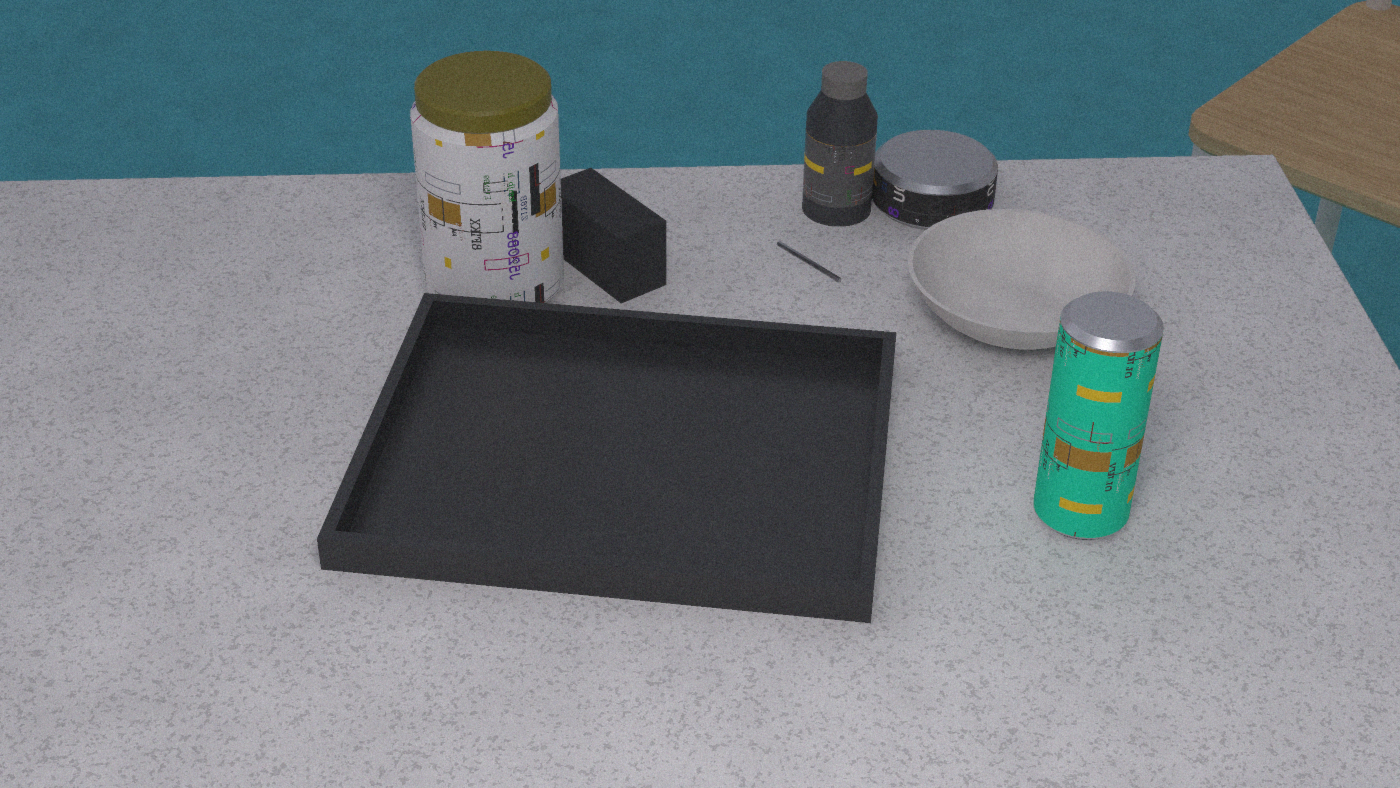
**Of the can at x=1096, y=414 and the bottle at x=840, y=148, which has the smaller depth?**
can

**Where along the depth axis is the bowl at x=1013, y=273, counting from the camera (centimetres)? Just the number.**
128.8

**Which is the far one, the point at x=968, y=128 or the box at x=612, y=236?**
point at x=968, y=128

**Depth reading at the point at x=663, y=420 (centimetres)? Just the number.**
116.2

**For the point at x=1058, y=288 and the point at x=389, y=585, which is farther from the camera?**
point at x=1058, y=288

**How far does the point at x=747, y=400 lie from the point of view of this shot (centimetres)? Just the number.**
117.9

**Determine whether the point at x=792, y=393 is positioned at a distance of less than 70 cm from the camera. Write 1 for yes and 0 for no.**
0

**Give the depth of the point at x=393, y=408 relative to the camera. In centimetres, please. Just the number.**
115.2

